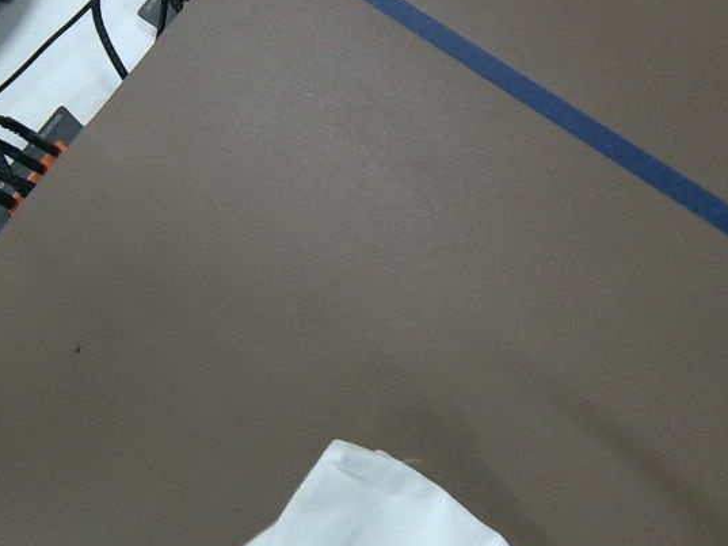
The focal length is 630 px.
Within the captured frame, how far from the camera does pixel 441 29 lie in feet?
0.924

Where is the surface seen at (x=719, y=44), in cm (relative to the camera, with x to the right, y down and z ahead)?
(14.1, -9.1, 25.3)

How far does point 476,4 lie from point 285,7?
92 mm

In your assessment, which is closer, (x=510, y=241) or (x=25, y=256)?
(x=510, y=241)

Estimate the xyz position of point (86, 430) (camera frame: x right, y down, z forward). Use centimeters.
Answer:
(-12.6, 7.1, 28.0)

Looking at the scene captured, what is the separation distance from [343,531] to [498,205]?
14.4 centimetres

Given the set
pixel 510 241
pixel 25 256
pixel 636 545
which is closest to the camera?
pixel 636 545

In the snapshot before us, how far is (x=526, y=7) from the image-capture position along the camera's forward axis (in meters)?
0.274

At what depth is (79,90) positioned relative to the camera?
0.433 metres

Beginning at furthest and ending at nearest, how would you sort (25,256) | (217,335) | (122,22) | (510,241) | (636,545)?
1. (122,22)
2. (25,256)
3. (217,335)
4. (510,241)
5. (636,545)

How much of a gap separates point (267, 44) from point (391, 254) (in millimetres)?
123

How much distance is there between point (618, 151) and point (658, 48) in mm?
47

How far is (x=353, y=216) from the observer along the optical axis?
0.893 ft

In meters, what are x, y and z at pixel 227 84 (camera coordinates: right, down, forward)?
(-0.066, -0.091, 0.301)

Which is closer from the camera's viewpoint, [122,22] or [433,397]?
[433,397]

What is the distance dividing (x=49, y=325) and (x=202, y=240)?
0.087 meters

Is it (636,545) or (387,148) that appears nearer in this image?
(636,545)

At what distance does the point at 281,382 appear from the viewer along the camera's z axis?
26.4 cm

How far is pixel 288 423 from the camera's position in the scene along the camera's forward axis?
0.259 meters

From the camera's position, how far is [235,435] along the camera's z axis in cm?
26.3

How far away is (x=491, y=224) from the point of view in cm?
25.8

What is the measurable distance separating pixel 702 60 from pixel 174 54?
0.783 ft

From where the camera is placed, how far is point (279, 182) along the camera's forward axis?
284 millimetres
